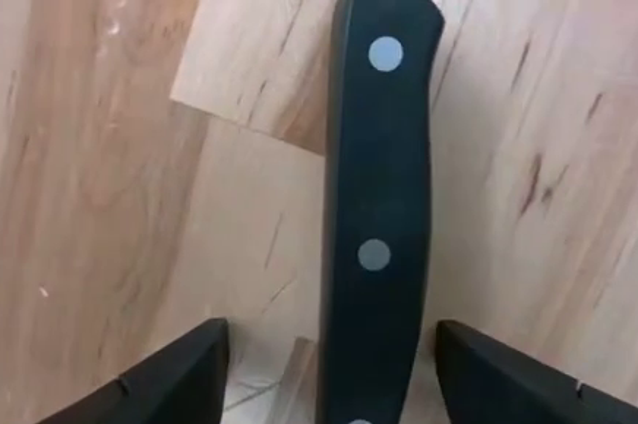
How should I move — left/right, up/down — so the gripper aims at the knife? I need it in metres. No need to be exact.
right 0.01; up 0.07
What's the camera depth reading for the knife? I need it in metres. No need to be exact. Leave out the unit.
0.08
